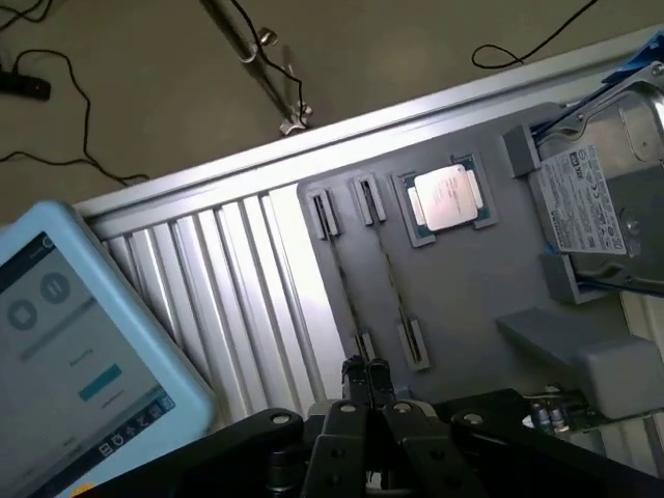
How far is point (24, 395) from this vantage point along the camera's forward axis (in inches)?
12.27

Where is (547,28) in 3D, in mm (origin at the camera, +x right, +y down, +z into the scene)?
(595, -620, 1113)

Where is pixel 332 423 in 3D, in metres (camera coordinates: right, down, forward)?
(0.000, 0.041, 0.097)

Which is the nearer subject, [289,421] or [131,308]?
[289,421]

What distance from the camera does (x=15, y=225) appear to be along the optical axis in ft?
0.98

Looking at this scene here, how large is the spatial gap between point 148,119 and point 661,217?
4.243ft

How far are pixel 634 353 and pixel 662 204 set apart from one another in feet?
0.21

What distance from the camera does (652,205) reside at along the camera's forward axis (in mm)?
178

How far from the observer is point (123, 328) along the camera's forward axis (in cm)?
29.6

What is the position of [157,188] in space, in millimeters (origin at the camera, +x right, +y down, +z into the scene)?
(-142, -53, 332)

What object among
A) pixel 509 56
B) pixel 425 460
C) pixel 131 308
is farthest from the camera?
pixel 509 56

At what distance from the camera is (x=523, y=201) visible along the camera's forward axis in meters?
0.30

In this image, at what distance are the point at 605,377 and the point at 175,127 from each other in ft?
4.10

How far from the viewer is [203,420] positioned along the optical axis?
298mm

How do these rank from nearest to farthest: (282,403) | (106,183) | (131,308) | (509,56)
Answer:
(131,308) < (282,403) < (509,56) < (106,183)

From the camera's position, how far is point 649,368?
16.8 centimetres

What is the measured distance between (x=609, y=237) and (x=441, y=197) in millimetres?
109

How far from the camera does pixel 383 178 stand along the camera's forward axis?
31.0cm

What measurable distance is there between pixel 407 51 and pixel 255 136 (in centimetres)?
49.1

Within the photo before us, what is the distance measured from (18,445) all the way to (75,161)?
1137 millimetres

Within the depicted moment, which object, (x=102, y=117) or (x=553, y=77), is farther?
(x=102, y=117)

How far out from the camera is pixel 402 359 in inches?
12.20

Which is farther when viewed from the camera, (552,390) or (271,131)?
(271,131)
